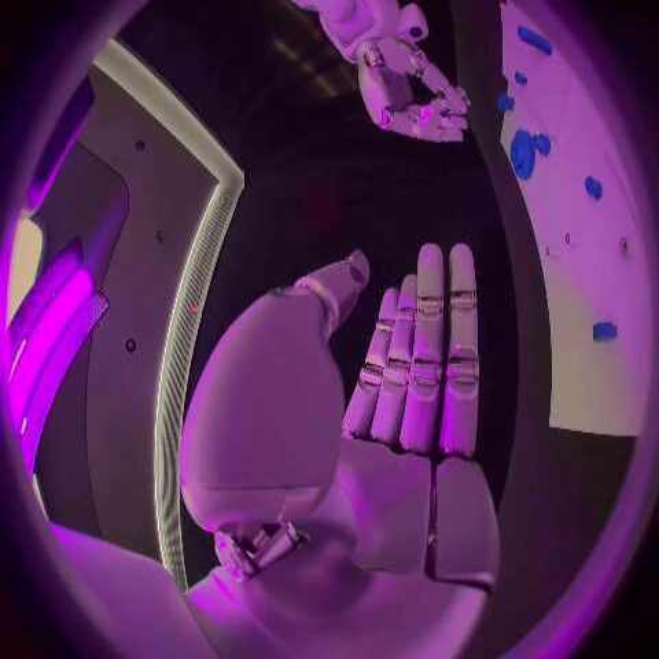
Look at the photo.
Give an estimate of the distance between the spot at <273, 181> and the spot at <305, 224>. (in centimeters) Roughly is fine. 52 cm
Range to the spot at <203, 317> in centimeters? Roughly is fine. 106 cm
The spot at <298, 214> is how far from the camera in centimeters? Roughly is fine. 85 cm
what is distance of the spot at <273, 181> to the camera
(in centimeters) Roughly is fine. 105 cm
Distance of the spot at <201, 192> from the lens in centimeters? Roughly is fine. 100 cm
